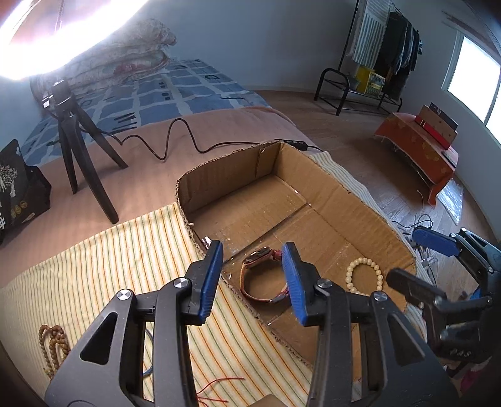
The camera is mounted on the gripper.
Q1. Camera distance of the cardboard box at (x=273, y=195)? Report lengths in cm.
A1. 27.6 cm

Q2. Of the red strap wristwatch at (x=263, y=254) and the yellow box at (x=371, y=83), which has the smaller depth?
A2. the red strap wristwatch

